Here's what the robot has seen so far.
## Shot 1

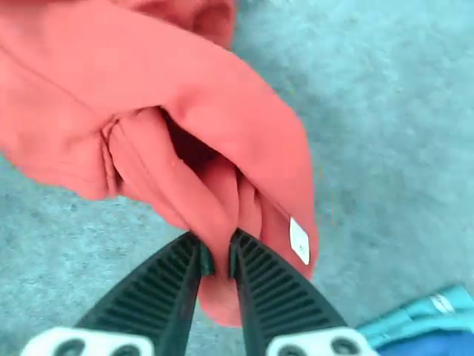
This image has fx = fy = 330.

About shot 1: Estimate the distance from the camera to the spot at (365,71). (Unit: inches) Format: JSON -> {"result_in": 9.6}
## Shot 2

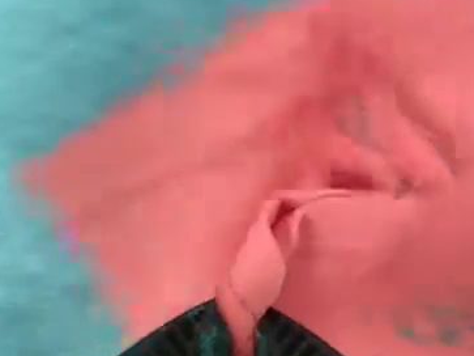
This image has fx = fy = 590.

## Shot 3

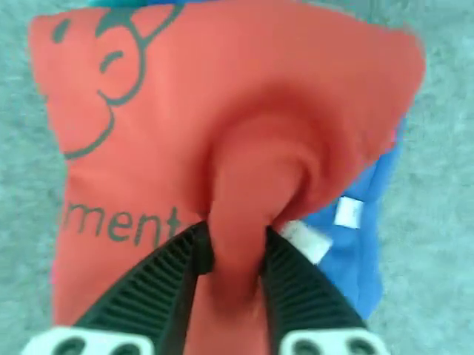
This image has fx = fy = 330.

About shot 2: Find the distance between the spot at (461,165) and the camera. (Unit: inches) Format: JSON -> {"result_in": 6.1}
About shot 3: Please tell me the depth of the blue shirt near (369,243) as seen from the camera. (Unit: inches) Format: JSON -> {"result_in": 8.1}
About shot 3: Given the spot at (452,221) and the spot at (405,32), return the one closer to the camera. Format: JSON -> {"result": "spot at (405,32)"}
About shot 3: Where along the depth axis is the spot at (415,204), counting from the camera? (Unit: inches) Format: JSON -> {"result_in": 8.8}
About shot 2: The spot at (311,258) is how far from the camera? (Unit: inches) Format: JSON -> {"result_in": 6.3}
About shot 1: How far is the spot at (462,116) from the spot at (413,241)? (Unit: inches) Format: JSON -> {"result_in": 4.3}
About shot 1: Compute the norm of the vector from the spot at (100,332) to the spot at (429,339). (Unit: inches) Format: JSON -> {"result_in": 11.0}
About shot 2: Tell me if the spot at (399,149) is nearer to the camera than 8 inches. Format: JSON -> {"result": true}
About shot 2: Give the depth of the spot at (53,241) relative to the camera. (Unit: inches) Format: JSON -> {"result_in": 7.1}
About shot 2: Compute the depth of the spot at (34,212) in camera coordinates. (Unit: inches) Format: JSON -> {"result_in": 7.0}
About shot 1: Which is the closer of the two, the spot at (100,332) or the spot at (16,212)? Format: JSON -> {"result": "spot at (100,332)"}
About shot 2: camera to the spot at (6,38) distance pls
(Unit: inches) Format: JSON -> {"result_in": 6.4}
